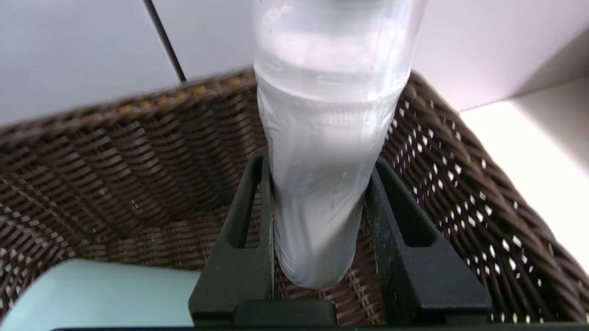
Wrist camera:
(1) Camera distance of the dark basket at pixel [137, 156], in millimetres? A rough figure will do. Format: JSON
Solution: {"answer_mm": 183}
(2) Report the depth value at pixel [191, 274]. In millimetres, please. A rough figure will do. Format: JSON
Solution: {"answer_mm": 147}
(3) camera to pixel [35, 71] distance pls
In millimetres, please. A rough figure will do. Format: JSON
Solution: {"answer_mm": 143}
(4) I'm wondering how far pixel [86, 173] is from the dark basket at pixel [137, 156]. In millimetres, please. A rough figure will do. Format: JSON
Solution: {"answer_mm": 32}
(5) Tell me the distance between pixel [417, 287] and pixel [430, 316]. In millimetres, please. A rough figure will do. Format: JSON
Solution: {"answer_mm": 8}
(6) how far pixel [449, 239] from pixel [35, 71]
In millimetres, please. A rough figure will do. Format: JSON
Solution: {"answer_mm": 225}
